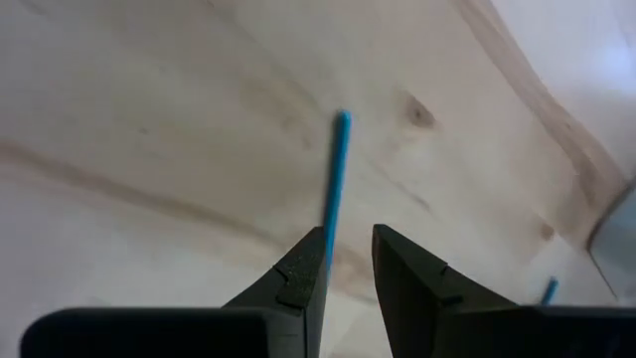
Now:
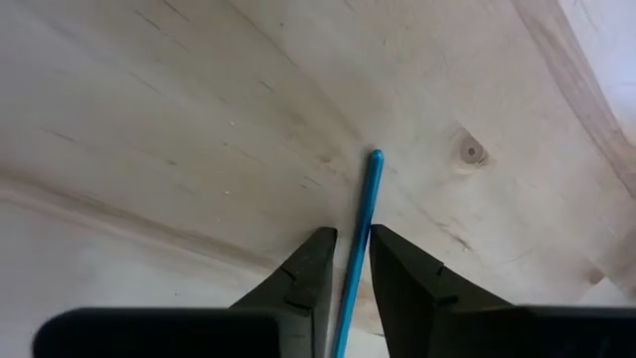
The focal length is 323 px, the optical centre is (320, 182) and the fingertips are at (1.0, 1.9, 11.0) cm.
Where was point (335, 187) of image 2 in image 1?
[304, 151]
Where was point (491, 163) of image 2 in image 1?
[437, 126]
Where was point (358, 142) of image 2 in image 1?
[318, 110]
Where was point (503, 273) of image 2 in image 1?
[461, 231]
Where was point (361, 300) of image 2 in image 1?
[337, 263]
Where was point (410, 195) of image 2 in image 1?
[370, 157]
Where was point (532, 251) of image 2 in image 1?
[485, 209]
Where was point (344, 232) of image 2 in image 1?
[316, 193]
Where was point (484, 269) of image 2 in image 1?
[443, 227]
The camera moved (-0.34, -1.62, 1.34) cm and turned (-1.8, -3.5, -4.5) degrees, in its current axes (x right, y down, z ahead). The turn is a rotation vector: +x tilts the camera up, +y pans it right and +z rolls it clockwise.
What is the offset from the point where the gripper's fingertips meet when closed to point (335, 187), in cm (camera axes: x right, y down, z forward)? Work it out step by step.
In image 1: (304, 151)
Lens distortion: small
With the camera's turn undone = (304, 151) rotated by (1.8, 3.5, 4.5) degrees = (327, 140)
Shift in y = 140 - 187 = -47 px
Pixels from centre = 140 - 182 = -42 px
Depth = (focal length × move down - pixels from centre × move ahead) / shift = (323 × (-1.62) - (-42) × 1.34) / (-47) = (-523.26 - (-56.28)) / (-47) = -466.98 / (-47) = 9.9 cm
Right of the camera = (x - centre x) × depth / focal length = (335 - 320) × 9.9 / 323 = 0.5 cm
Down from the camera = (y - centre y) × depth / focal length = (187 - 182) × 9.9 / 323 = 0.2 cm
From the fingertips = (right, down, depth) - fingertips = (0.5, 0.2, 9.9) - (1.0, 1.9, 11.0) = (-0.5, -1.7, -1.1) cm
Is that point where the fingertips would close? no
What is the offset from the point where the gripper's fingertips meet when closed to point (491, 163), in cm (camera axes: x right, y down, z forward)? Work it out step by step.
In image 1: (437, 126)
Lens distortion: small
With the camera's turn undone = (437, 126) rotated by (1.8, 3.5, 4.5) degrees = (465, 124)
Shift in y = 124 - 163 = -39 px
Pixels from centre = 124 - 182 = -58 px
Depth = (focal length × move down - pixels from centre × move ahead) / shift = (323 × (-1.62) - (-58) × 1.34) / (-39) = (-523.26 - (-77.72)) / (-39) = -445.54 / (-39) = 11.4 cm
Right of the camera = (x - centre x) × depth / focal length = (491 - 320) × 11.4 / 323 = 6.0 cm
Down from the camera = (y - centre y) × depth / focal length = (163 - 182) × 11.4 / 323 = -0.7 cm
From the fingertips = (right, down, depth) - fingertips = (6.0, -0.7, 11.4) - (1.0, 1.9, 11.0) = (5.0, -2.6, 0.4) cm
Is that point where the fingertips would close? no
